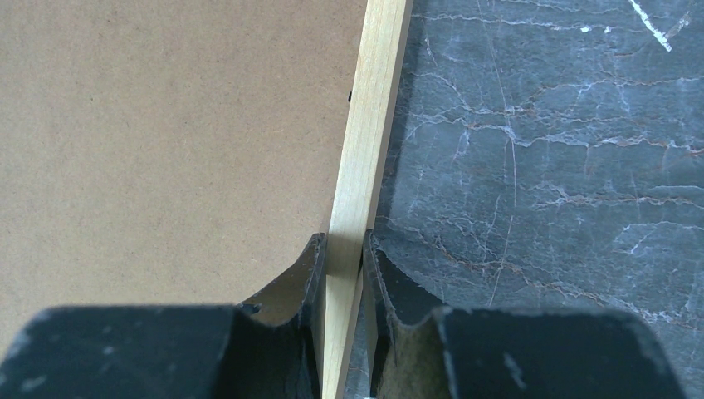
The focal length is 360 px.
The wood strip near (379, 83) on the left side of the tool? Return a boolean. false
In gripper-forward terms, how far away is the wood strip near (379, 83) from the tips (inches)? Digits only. 1.6
